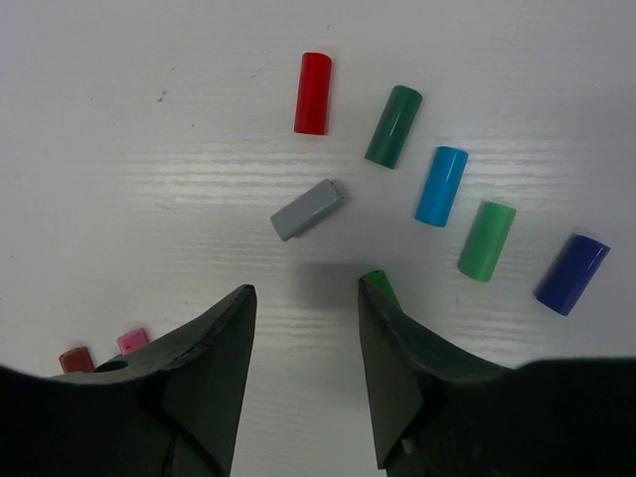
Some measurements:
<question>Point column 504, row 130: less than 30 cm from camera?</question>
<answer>Yes.</answer>
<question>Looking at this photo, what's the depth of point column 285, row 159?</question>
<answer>~16.9 cm.</answer>
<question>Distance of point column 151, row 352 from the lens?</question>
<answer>~8.5 cm.</answer>
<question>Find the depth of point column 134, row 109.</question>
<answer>~17.8 cm.</answer>
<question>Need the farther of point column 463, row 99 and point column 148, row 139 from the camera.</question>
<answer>Point column 148, row 139.</answer>
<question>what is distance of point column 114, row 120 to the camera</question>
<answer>~18.0 cm.</answer>
